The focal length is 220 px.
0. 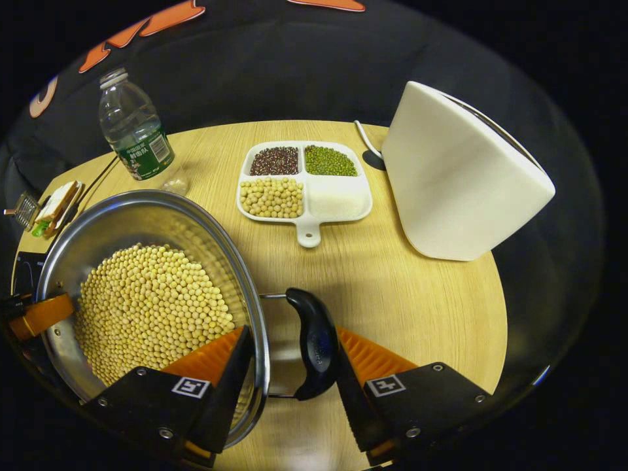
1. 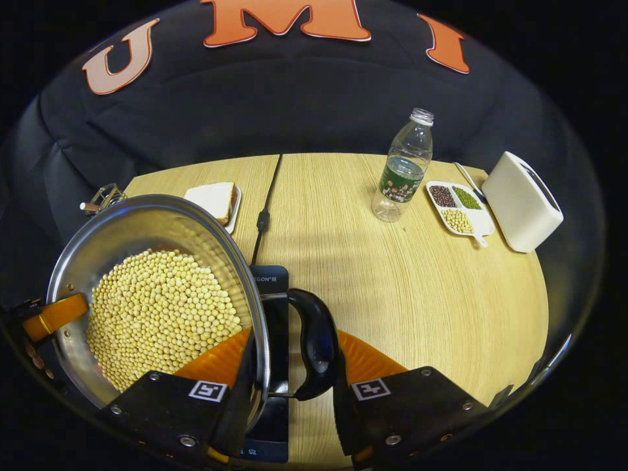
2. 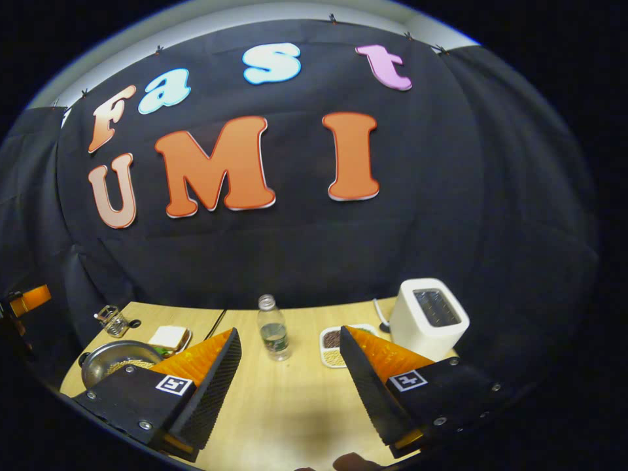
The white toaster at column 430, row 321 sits 13 in from the camera.
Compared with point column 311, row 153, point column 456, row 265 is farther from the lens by 7 in.
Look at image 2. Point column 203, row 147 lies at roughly 19 in from the camera.
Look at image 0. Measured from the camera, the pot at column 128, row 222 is 6 in away.
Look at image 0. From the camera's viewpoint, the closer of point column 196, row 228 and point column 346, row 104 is point column 196, row 228.
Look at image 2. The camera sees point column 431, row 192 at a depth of 24 in.
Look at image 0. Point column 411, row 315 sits 7 in from the camera.
